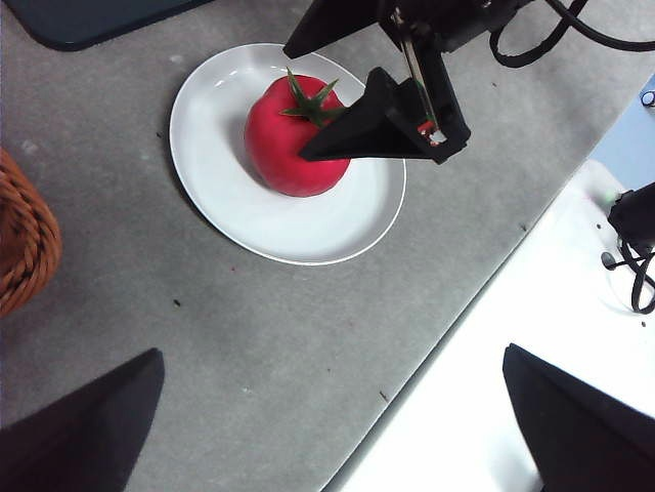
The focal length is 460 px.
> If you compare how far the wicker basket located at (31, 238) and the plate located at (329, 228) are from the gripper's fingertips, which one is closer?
wicker basket
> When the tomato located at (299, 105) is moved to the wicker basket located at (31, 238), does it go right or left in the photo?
left
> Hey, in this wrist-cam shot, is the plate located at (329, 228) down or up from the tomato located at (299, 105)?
down
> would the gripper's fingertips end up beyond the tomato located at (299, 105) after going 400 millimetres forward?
Yep.
